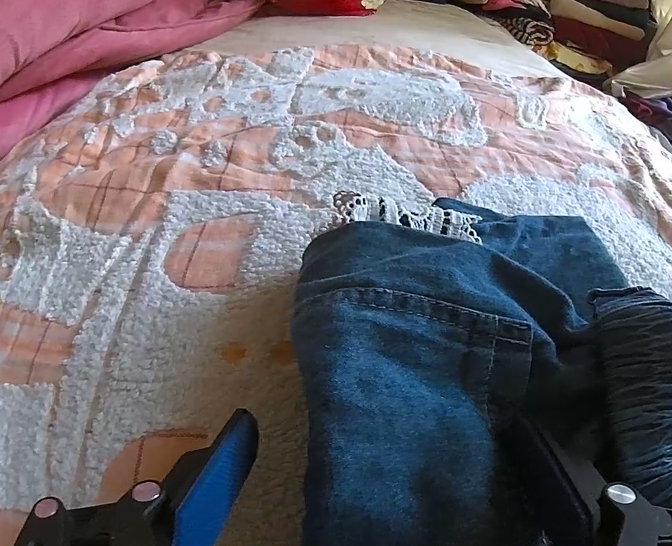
Estimate how far from the lens the elastic waistband near (x=650, y=393) is. Roughly is fine. Answer in a sentence.
The depth is 9 cm.

Depth estimate for the pants near (x=414, y=419), please. Roughly is fine. Tell me briefly.
Roughly 10 cm.

What's the z-distance of the bed near (x=132, y=268) from the camera? Roughly is fine. Tell me briefly.
Estimated at 19 cm.

Point (x=161, y=268) is how far from the camera? Roughly is fine. Tell me briefly.
Maybe 19 cm.

Check the photo: how much farther is point (x=172, y=201) than point (x=648, y=349)? Roughly is fine. Tell me briefly.
Something like 13 cm.

Checking: how far is point (x=363, y=389) from my camera right now? Roughly is fine. Answer in a sentence.
It's about 10 cm away.

does point (x=171, y=232) sit further than 10 cm away from the lens
Yes.

Distance of point (x=421, y=123) from the lens? Roughly is fine. Tell me briefly.
Depth: 32 cm.

